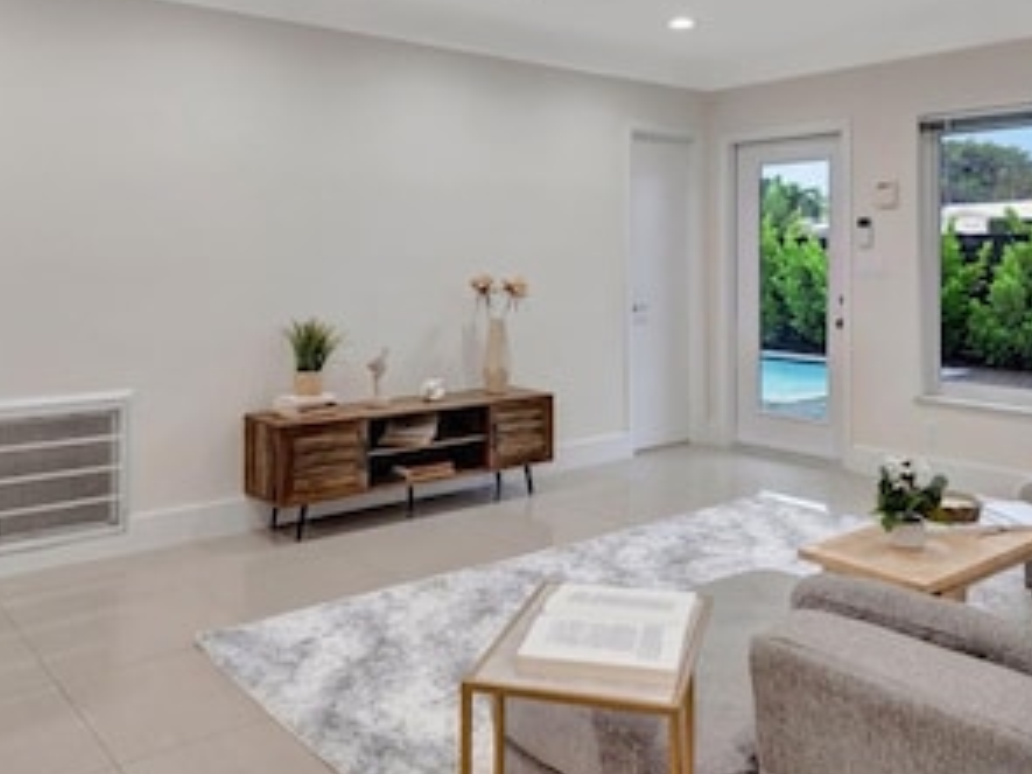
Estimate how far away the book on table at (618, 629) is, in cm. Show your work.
Opposite edges: (528, 622), (689, 640)
Actual size ≈ 24.8 cm
Size in pixels = √((689 − 528)² + (640 − 622)²) = 162 px
Focal length ≈ 990 px
Distance = focal length × actual size / size in pixels = 990 × 24.8 / 162 = 151.6 cm
